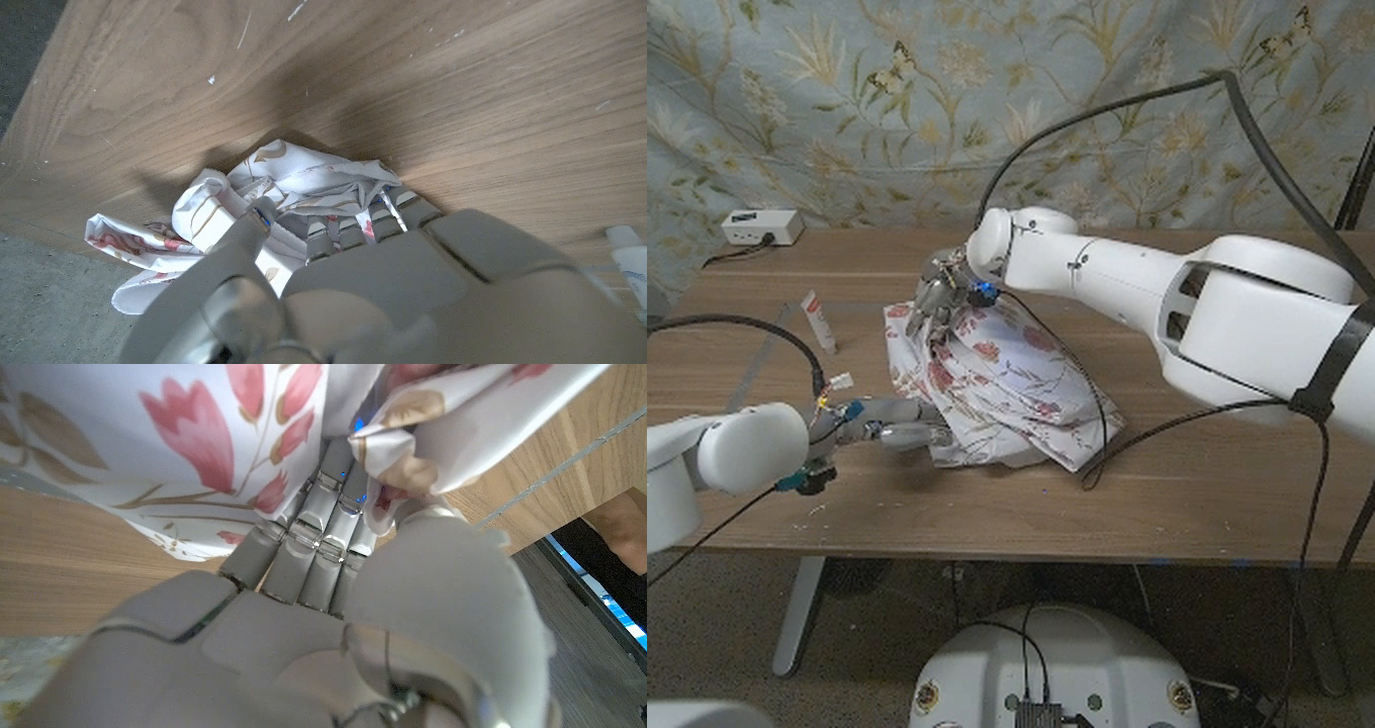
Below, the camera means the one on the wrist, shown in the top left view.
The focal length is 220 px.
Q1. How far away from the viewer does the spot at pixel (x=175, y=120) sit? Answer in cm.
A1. I'd estimate 14.7 cm.

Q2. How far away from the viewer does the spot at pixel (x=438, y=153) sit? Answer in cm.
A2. I'd estimate 13.9 cm.

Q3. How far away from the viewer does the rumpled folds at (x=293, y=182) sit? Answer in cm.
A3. I'd estimate 14.2 cm.

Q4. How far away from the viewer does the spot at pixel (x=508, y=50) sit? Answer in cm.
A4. I'd estimate 9.3 cm.

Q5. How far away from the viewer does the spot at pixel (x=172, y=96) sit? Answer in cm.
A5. I'd estimate 13.3 cm.

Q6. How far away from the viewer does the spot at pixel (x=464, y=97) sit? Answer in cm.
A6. I'd estimate 11.0 cm.

